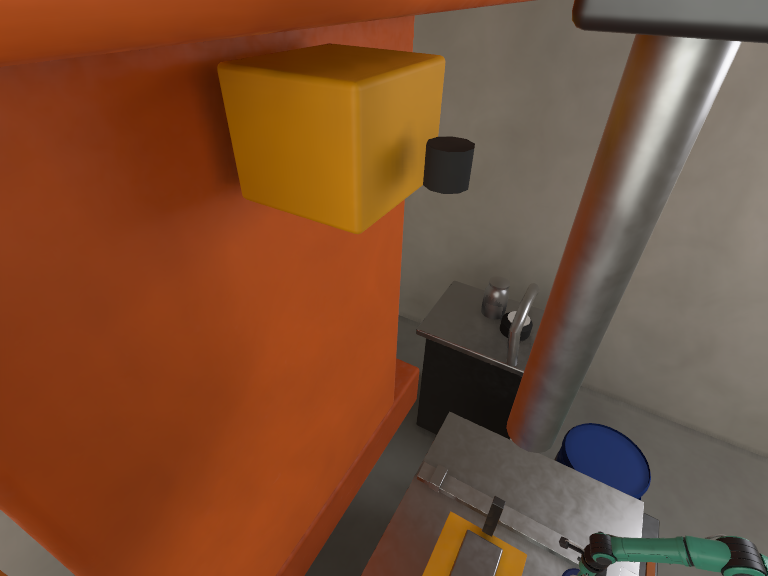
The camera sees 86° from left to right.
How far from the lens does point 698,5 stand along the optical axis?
32.6 centimetres

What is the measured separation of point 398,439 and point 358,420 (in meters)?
1.540

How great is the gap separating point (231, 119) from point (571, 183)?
2553mm

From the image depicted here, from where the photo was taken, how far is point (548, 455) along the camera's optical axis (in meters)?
2.939

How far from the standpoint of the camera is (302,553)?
153.9 centimetres

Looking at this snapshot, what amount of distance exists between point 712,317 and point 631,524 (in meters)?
1.583

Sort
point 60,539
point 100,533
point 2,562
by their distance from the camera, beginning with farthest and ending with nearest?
point 2,562 → point 100,533 → point 60,539

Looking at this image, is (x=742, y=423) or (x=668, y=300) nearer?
(x=668, y=300)

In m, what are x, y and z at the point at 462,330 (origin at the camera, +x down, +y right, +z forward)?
(0.256, 0.472, 2.492)

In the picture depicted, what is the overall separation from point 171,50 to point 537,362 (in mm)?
687

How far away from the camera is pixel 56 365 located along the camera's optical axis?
0.541 m

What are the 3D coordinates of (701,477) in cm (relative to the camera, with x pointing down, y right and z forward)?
(129.6, 217.1, 283.1)

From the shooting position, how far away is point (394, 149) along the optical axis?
1.935ft

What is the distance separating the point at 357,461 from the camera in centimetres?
176.7

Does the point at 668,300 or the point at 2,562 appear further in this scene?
the point at 668,300

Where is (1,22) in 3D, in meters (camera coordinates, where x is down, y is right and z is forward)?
(-0.132, -0.190, 0.206)

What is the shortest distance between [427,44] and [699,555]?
2820mm

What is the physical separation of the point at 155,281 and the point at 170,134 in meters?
0.217

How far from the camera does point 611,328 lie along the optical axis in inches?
119.89

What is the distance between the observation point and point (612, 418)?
3198 mm

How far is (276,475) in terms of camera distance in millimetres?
1166

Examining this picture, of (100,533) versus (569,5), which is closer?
(100,533)

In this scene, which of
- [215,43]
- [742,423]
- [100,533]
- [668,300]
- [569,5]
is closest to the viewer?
[215,43]
